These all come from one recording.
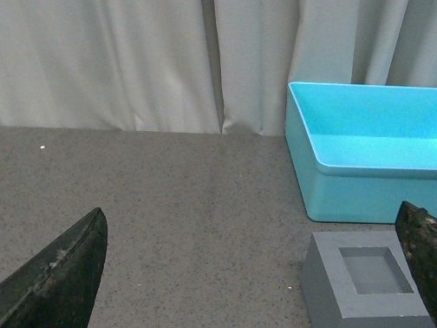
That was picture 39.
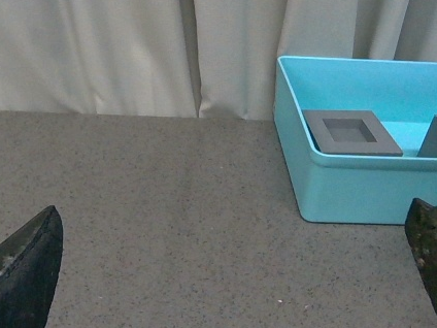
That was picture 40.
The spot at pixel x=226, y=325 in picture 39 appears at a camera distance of 13.7 inches.
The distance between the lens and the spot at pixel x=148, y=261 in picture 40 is 16.4 inches.
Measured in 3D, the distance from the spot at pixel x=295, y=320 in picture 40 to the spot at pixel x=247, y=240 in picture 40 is 3.9 inches.
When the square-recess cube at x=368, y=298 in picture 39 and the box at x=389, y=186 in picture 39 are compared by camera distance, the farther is the box.
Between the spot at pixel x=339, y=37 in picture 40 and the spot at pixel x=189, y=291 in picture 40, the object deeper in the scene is the spot at pixel x=339, y=37 in picture 40.
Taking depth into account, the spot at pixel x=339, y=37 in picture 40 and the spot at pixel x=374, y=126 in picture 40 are 6.3 inches apart.
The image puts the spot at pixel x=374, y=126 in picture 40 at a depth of 19.4 inches.
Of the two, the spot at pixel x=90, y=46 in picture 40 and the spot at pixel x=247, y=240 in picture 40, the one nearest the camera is the spot at pixel x=247, y=240 in picture 40.
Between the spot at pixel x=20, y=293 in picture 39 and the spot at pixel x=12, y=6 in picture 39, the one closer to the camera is the spot at pixel x=20, y=293 in picture 39.
